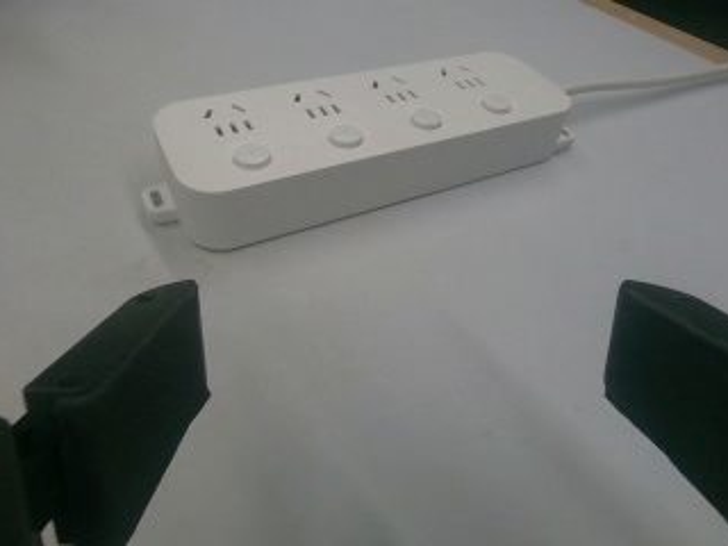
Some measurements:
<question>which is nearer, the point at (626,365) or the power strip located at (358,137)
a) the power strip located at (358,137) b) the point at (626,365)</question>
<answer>b</answer>
